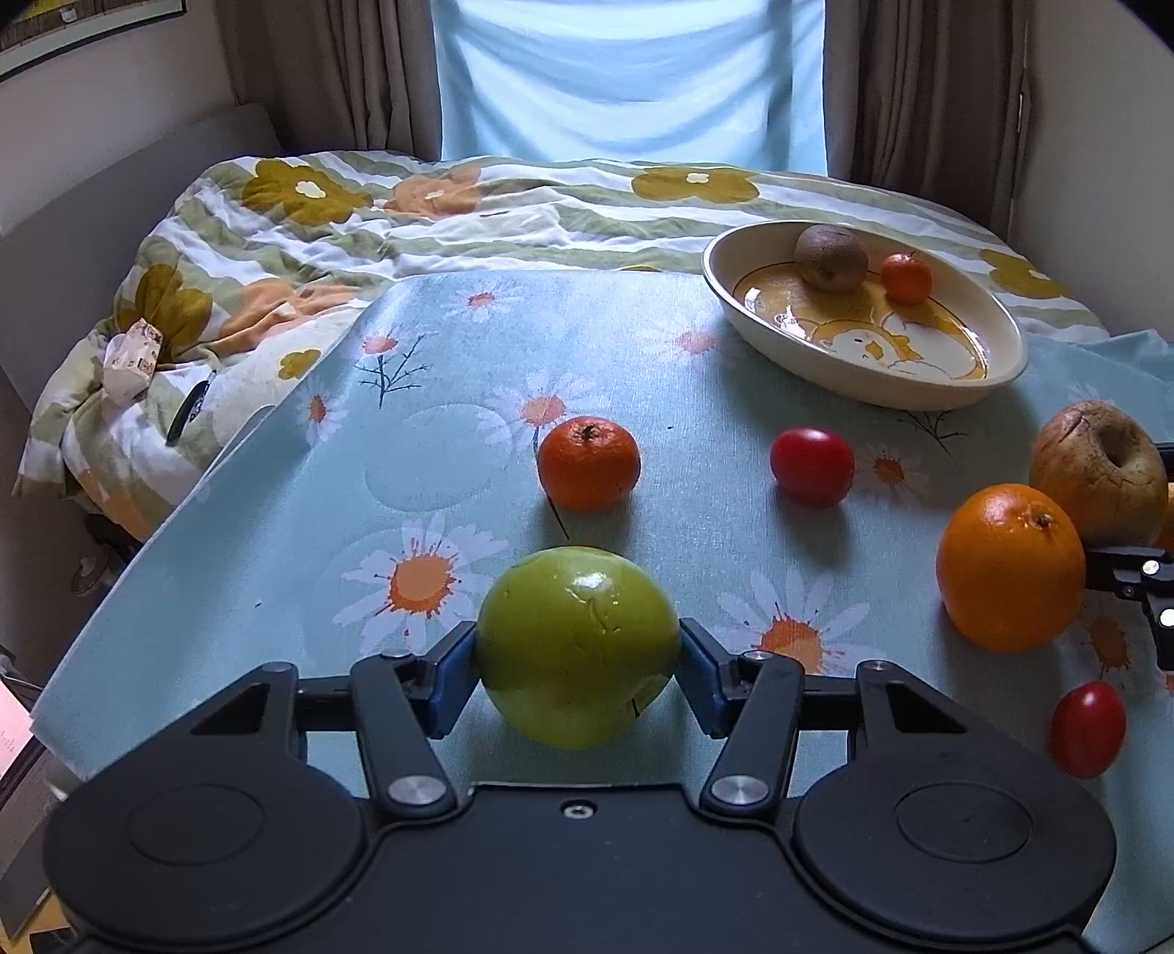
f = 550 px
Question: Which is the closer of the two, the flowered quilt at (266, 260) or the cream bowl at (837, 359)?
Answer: The cream bowl.

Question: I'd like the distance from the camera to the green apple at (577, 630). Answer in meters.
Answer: Approximately 0.117 meters.

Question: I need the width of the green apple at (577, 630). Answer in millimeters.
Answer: Approximately 47 millimeters.

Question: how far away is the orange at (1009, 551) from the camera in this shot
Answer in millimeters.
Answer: Approximately 130 millimeters.

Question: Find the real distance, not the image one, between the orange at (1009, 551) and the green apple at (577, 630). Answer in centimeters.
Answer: Approximately 13.5 centimeters.

